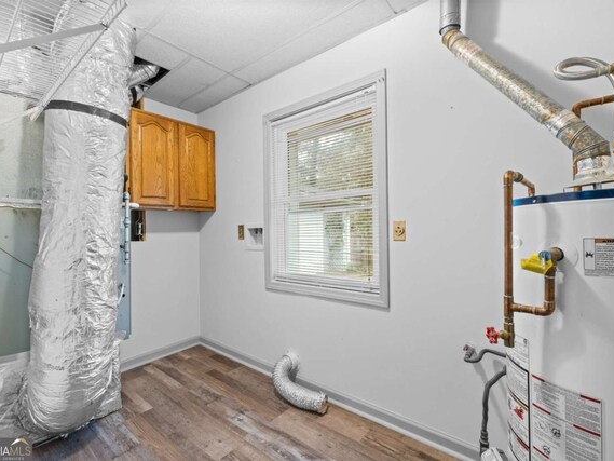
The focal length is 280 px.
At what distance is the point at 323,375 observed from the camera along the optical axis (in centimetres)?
218

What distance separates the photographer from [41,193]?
1.84 meters

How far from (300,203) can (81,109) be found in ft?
5.04

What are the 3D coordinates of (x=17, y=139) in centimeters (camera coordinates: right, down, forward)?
(-178, -56, 175)

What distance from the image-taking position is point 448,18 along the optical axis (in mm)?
1479

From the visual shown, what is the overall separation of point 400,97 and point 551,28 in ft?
2.40

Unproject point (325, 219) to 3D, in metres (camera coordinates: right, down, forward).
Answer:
(0.15, -0.09, 2.26)

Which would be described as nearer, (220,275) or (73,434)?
(73,434)

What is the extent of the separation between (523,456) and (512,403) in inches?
5.8

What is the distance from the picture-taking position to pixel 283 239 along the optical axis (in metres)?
2.53

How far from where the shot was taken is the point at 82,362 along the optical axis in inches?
64.5

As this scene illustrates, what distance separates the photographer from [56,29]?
1507mm

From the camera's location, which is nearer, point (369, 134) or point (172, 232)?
point (369, 134)

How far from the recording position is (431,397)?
167 centimetres

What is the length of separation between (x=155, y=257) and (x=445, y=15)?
3.03m

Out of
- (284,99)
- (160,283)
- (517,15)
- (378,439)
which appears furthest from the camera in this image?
(160,283)

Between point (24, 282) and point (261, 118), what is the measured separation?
6.81ft

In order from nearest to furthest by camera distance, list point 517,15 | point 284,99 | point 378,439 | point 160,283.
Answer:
point 517,15, point 378,439, point 284,99, point 160,283

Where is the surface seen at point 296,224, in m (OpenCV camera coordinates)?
(-0.09, -0.06, 2.46)

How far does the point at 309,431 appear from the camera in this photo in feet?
5.93

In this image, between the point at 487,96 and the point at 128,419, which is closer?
the point at 487,96

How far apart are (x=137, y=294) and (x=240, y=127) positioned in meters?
1.91

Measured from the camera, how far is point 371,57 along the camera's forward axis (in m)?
1.92
